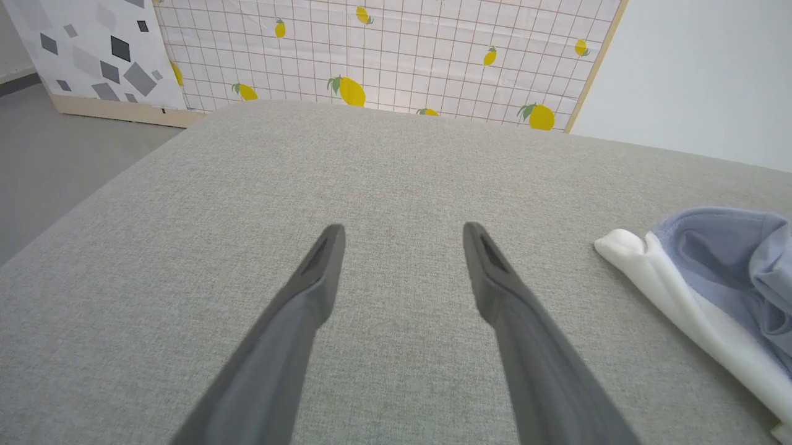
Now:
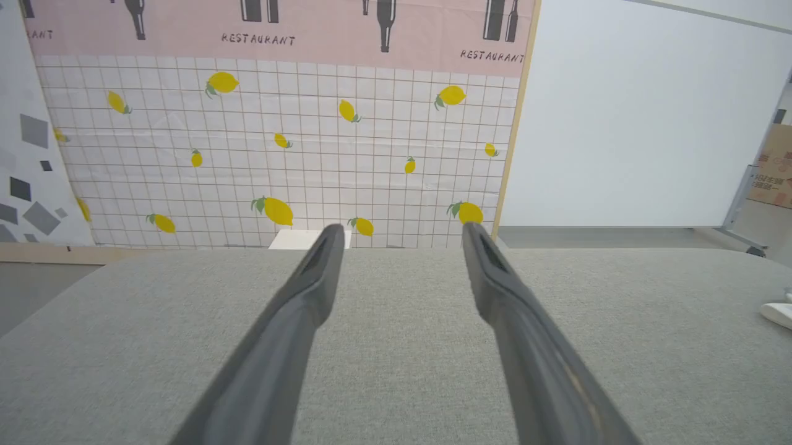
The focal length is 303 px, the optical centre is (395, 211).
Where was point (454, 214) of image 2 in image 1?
[525, 116]
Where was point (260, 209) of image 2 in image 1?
[335, 89]
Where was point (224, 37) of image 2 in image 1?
out of view
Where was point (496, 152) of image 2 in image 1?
[587, 51]
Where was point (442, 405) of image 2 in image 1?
[537, 213]
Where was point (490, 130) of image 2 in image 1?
[587, 24]
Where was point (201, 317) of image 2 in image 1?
[332, 139]
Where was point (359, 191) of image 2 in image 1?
[432, 80]
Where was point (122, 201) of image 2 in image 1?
[210, 68]
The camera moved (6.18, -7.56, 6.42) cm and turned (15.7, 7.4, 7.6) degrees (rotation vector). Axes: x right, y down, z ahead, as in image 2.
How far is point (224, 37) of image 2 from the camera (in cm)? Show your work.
In image 1: out of view, so can't triangulate
Depth by eye ≈ 70.5 cm
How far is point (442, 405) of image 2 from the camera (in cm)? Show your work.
In image 1: (537, 213)
Lens distortion: small
With the camera's turn undone = (537, 213) rotated by (-15.7, -7.4, -7.6) degrees = (500, 280)
Shift in y = 280 − 405 = -125 px
Pixels from centre = 280 − 211 = 69 px
Depth = (focal length × move down − pixels from centre × move ahead) ÷ shift = (303 × (-7.56) − 69 × 6.42) ÷ (-125) = (-2290.68 − 442.98) ÷ (-125) = -2733.66 ÷ (-125) = 21.9 cm
